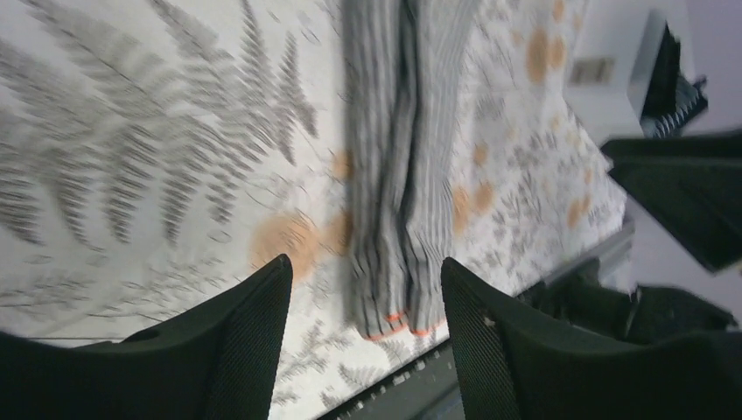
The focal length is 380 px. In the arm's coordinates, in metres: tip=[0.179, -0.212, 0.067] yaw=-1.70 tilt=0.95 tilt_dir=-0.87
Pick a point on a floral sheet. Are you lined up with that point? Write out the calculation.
Floral sheet: pixel (176, 171)
Spot straight below the gripper: (285, 230)
Offset right in the picture ≈ -0.049 m
Offset up in the picture ≈ 0.034 m
Picture right, in the arm's axes = (cos(yaw), sin(yaw)) = (cos(-1.70), sin(-1.70)) = (-0.129, -0.992)
Picture up, in the arm's axes = (-sin(yaw), cos(yaw)) = (0.992, -0.129)
Move = offset right · picture right + offset up · picture up = -0.049 · (-0.129, -0.992) + 0.034 · (0.992, -0.129) = (0.040, 0.044) m
New position = tip + move = (0.179, -0.212) + (0.040, 0.044) = (0.219, -0.168) m
Length of the move = √(0.040² + 0.044²) = 0.059 m
Lined up (within 0.02 m)? 0.059 ≥ 0.02, so no
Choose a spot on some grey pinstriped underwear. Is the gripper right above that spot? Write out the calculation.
Grey pinstriped underwear: pixel (405, 34)
Spot straight below the gripper: (285, 230)
Offset right in the picture ≈ 0.072 m
Offset up in the picture ≈ 0.102 m
Picture right, in the arm's axes = (cos(yaw), sin(yaw)) = (cos(-1.70), sin(-1.70)) = (-0.129, -0.992)
Picture up, in the arm's axes = (-sin(yaw), cos(yaw)) = (0.992, -0.129)
Move = offset right · picture right + offset up · picture up = 0.072 · (-0.129, -0.992) + 0.102 · (0.992, -0.129) = (0.092, -0.085) m
New position = tip + move = (0.179, -0.212) + (0.092, -0.085) = (0.271, -0.297) m
Length of the move = √(0.092² + (-0.085)²) = 0.125 m
Lined up (within 0.02 m)? 0.125 ≥ 0.02, so no
